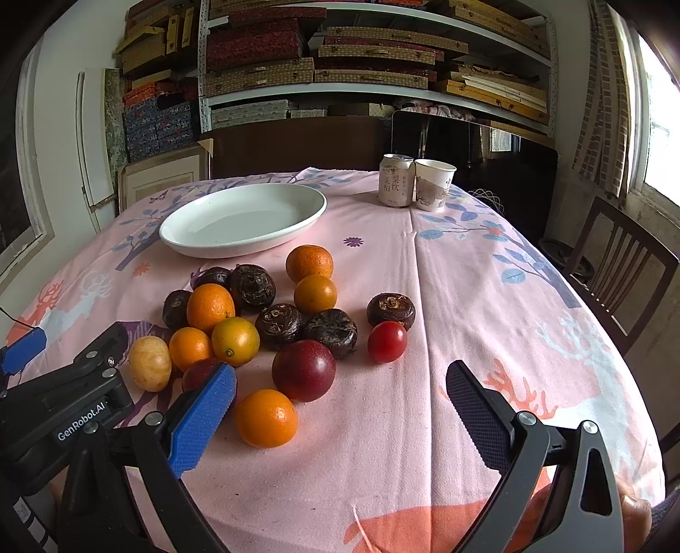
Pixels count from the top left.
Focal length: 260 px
Range to point (229, 175)? (Unit: inches) Digits only.
43.7
Range to point (302, 481)? (Unit: inches) Digits only.
4.7
Range to point (340, 252)? (Unit: inches) Digits only.
12.6
Range to point (183, 272)? (Unit: inches) Digits only.
11.1
Range to point (173, 95)? (Unit: inches) Digits only.
38.5
Range to point (253, 442)? (Unit: inches) Digits only.
4.8
Distance of point (228, 256) from the lens? (Unit: inches) Digits only.
11.1
